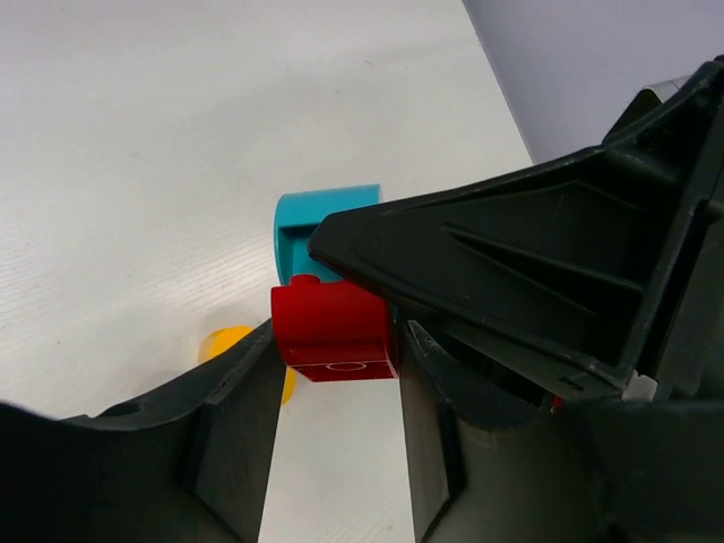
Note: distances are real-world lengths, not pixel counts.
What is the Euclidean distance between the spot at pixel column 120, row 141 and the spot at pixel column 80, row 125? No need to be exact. 1 inch
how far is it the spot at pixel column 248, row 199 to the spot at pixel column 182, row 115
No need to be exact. 3 inches
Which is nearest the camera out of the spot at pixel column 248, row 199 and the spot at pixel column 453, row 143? the spot at pixel column 248, row 199
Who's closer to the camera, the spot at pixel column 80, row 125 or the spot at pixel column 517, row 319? the spot at pixel column 517, row 319
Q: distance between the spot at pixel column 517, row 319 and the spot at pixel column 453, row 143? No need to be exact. 15 inches
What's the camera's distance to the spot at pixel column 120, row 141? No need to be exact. 11 inches
